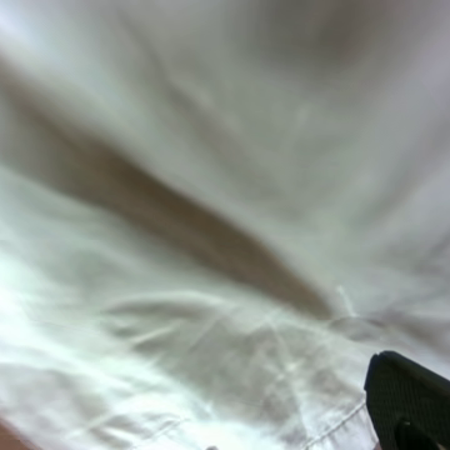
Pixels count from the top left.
How far back from the lens is the cloth seen at (184, 199)? Give it in m.
0.133
hand lined up w/ the cloth seen at (184, 199) to within 0.013 metres?
no
